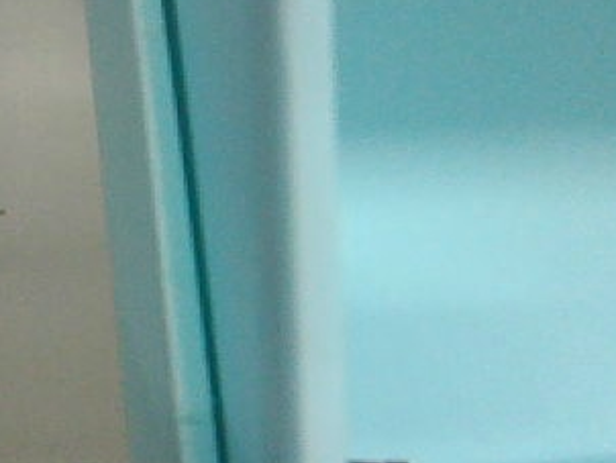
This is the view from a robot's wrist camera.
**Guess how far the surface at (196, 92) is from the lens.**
The surface at (196, 92) sits about 0.098 meters away.

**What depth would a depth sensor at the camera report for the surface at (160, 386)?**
The depth is 0.115 meters.

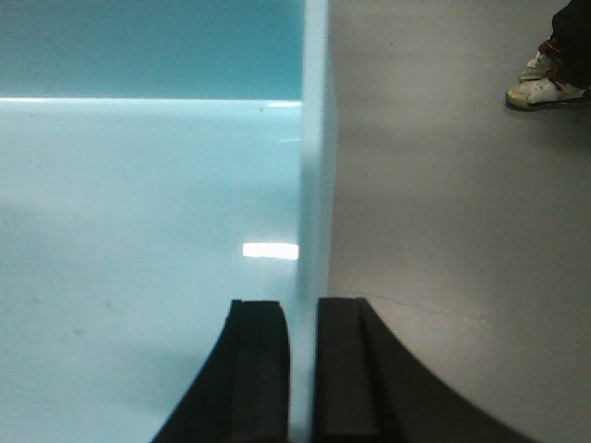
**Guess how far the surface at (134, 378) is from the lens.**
The surface at (134, 378) sits about 0.225 meters away.

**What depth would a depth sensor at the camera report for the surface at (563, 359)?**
The depth is 1.171 meters.

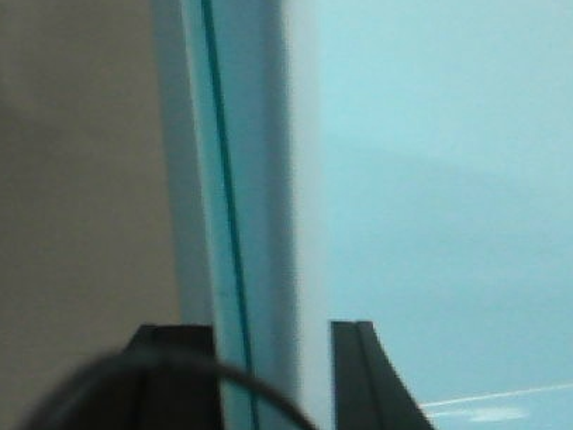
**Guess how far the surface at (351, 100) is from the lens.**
The surface at (351, 100) sits about 0.204 meters away.

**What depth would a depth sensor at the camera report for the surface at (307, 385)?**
The depth is 0.079 meters.

